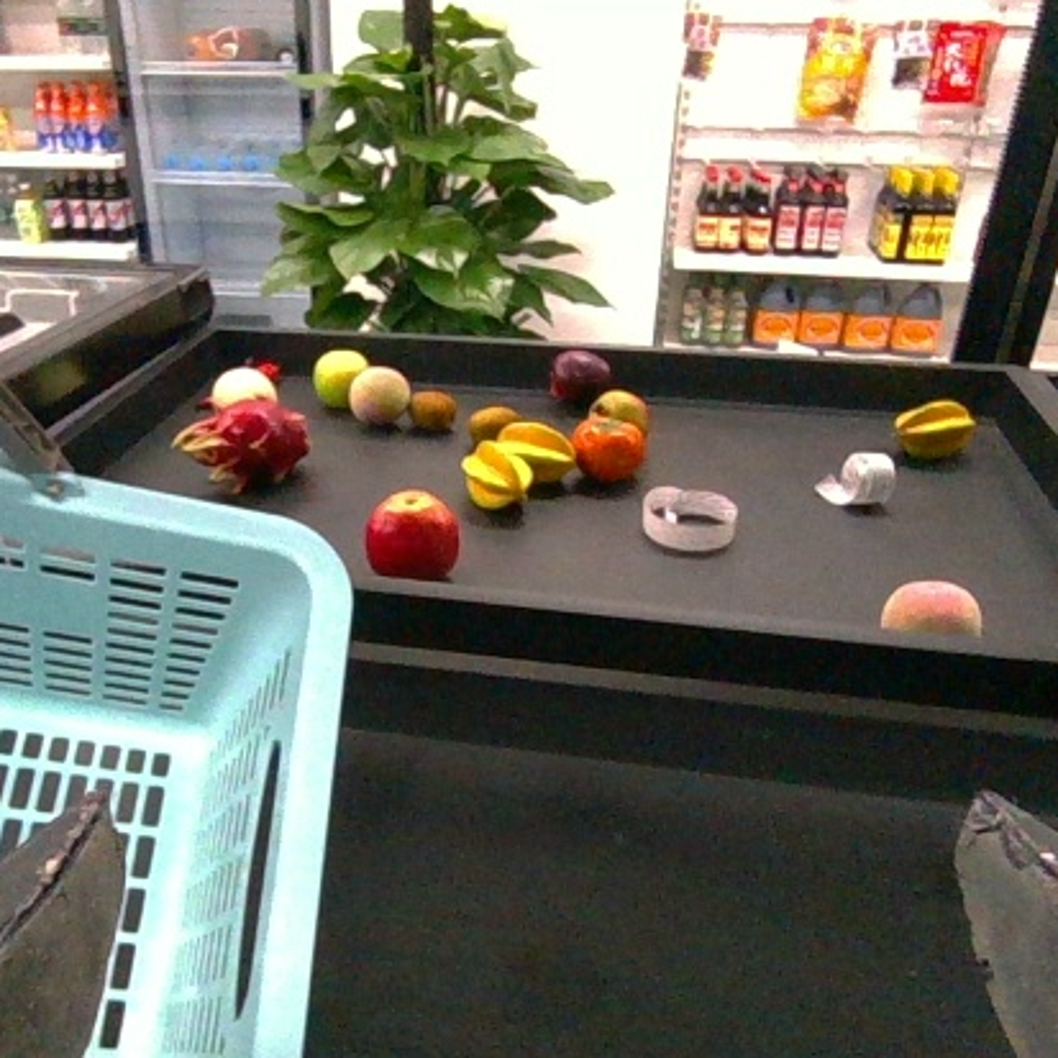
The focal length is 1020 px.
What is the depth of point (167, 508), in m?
0.415
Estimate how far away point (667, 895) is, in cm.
67.0
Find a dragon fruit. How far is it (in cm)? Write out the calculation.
Location: (254, 441)
Edges: (212, 479), (278, 403)
Size in the image = √((278 - 212)² + (479 - 403)²) = 101 px
Physical size ≈ 12.1 cm
Distance from the camera = focal length × physical size / size in the image = 1020 × 12.1 / 101 = 122.2 cm
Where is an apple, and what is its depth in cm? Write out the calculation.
Location: (413, 531)
Edges: (367, 529), (459, 538)
Size in the image = √((459 - 367)² + (538 - 529)²) = 92 px
Physical size ≈ 9.2 cm
Distance from the camera = focal length × physical size / size in the image = 1020 × 9.2 / 92 = 102.0 cm
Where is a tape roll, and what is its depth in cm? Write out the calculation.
Location: (692, 523)
Edges: (645, 515), (733, 526)
Size in the image = √((733 - 645)² + (526 - 515)²) = 89 px
Physical size ≈ 9.6 cm
Distance from the camera = focal length × physical size / size in the image = 1020 × 9.6 / 89 = 110.0 cm
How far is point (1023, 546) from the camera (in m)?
1.098
